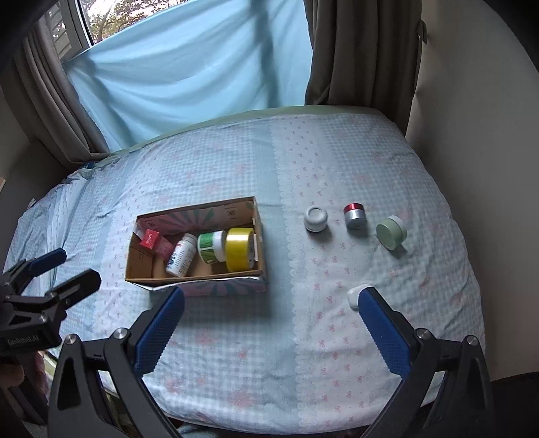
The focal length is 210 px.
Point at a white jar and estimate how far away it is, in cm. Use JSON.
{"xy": [315, 219], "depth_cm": 44.7}
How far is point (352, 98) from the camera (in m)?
0.728
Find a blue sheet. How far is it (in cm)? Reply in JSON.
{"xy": [188, 67], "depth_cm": 70.5}
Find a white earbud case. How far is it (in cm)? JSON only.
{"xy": [353, 296], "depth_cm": 38.7}
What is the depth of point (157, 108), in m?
0.865
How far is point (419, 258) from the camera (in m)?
0.399
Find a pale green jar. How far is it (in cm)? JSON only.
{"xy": [390, 232], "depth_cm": 39.1}
